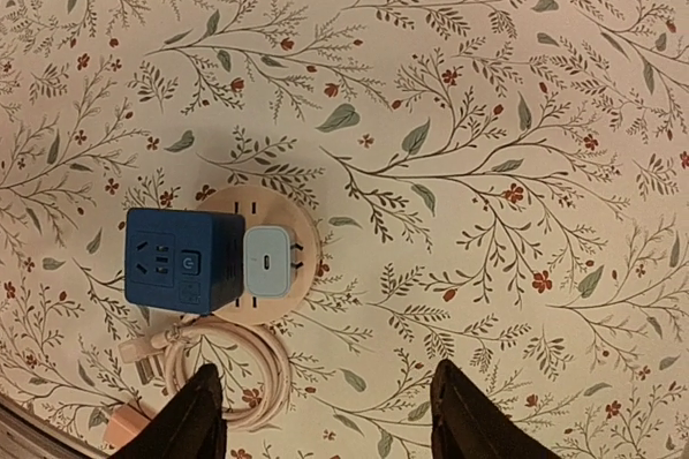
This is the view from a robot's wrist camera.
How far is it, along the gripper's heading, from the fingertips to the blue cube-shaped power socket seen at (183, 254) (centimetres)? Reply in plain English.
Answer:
Ignoring sideways offset, the blue cube-shaped power socket seen at (183, 254) is ahead of the fingertips along the tool axis by 10.9 centimetres.
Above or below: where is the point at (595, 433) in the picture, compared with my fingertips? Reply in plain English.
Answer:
In the picture, the point at (595, 433) is below the fingertips.
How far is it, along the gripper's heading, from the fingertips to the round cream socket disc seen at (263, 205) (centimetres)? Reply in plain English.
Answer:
Ignoring sideways offset, the round cream socket disc seen at (263, 205) is ahead of the fingertips along the tool axis by 17.7 centimetres.
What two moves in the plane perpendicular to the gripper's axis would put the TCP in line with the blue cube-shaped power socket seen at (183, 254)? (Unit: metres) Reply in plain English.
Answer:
Aligning the claw with the blue cube-shaped power socket seen at (183, 254) in the gripper's own frame takes 0.077 metres left and 0.037 metres down.
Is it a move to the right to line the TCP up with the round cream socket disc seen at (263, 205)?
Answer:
No
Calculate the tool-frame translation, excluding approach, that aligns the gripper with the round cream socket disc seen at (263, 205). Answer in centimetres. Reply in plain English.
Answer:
In the tool frame, pointing the fingers straight at the round cream socket disc seen at (263, 205) calls for a shift of 4.1 centimetres left and 4.3 centimetres down.
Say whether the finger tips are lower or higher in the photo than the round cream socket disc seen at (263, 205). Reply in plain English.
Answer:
The finger tips are lower in the photo.
